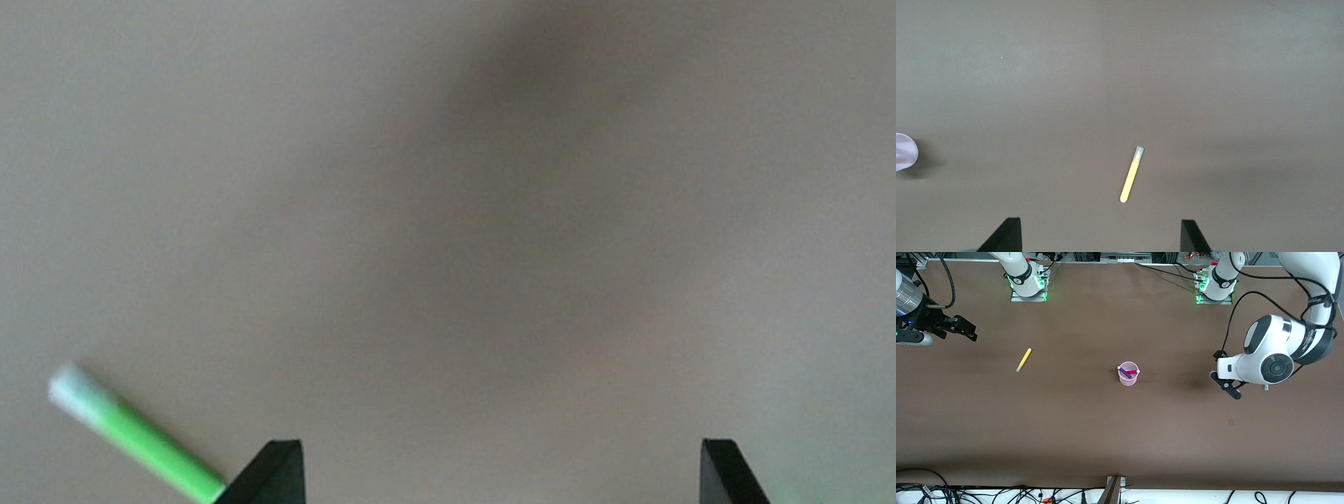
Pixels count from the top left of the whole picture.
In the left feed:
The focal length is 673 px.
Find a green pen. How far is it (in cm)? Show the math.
Location: (135, 430)
Opposite edges: (123, 453), (147, 420)
Size in the image = sqrt((147 - 123)^2 + (453 - 420)^2) = 41 px
Physical size ≈ 2.4 cm
Depth = focal length * physical size / size in the image = 673 * 2.4 / 41 = 39.4 cm
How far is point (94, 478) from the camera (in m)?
0.43
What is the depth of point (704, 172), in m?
0.40
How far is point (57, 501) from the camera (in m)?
0.43
